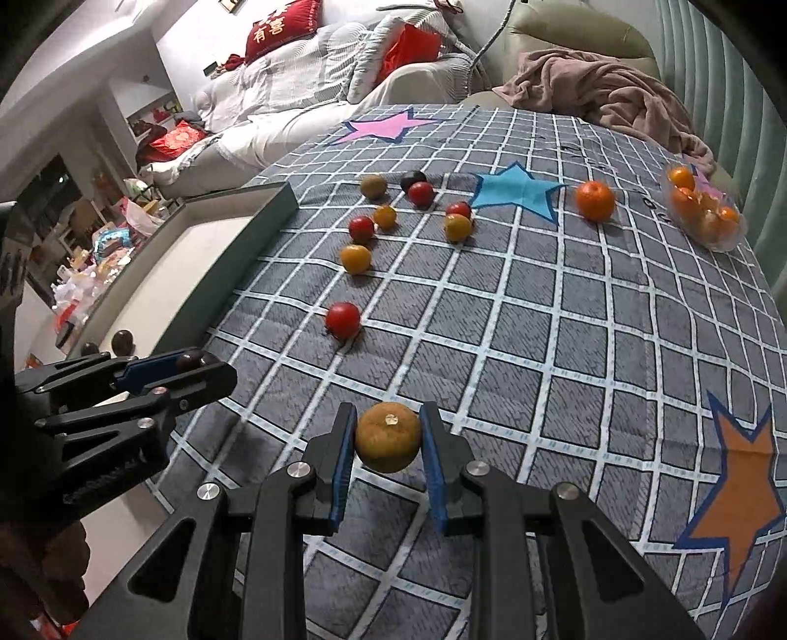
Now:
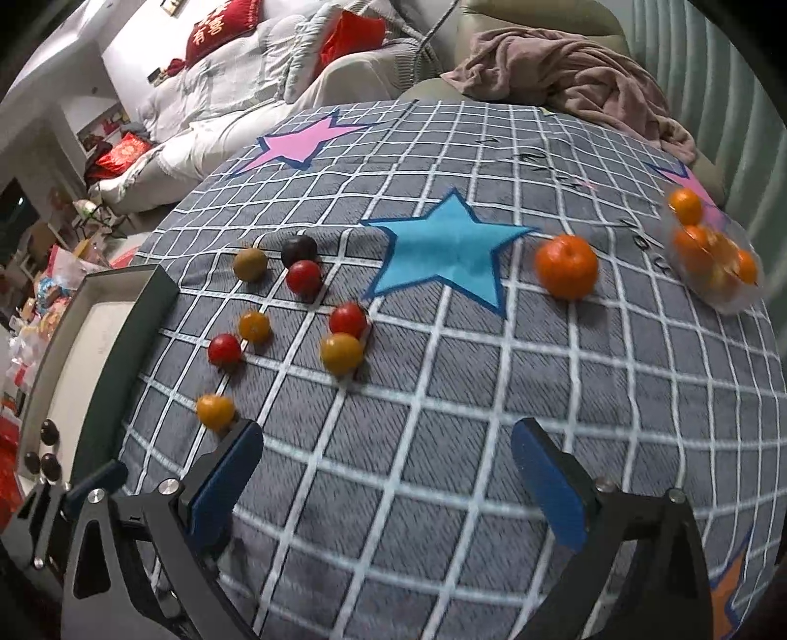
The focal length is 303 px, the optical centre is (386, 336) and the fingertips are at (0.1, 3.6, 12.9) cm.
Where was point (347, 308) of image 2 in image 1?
[459, 205]
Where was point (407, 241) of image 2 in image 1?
[490, 182]
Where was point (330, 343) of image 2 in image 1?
[451, 217]
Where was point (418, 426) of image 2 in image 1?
[511, 267]
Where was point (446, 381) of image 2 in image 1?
[526, 248]
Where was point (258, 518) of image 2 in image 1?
[392, 324]
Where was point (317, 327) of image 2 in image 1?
[433, 221]
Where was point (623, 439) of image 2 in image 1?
[645, 292]
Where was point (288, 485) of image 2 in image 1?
[421, 299]
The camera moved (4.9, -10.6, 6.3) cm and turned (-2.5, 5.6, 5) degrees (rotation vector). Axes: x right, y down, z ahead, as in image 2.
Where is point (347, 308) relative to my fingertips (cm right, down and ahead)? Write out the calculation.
In image 1: (459, 205)
Lens distortion: too large to triangulate
Depth by eye: about 16.1 cm
Right of the camera = (x - centre x) * depth / focal length = (347 - 386) * 16.1 / 303 = -2.1 cm
Down from the camera = (y - centre y) * depth / focal length = (308 - 336) * 16.1 / 303 = -1.5 cm
Offset = (right, down, depth) - fingertips = (-2.1, -1.5, 16.1) - (0.1, 3.6, 12.9) = (-2.2, -5.1, 3.2) cm
Would the fingertips close on that exact spot? no
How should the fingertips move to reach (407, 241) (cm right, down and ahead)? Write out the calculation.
In image 1: (490, 182)
Lens distortion: too large to triangulate
Depth by eye: about 19.6 cm
Right of the camera: about 1.4 cm
Down from the camera: about -6.4 cm
Offset = (right, down, depth) - fingertips = (1.4, -6.4, 19.6) - (0.1, 3.6, 12.9) = (1.3, -10.0, 6.7) cm
Would the fingertips close on that exact spot? no
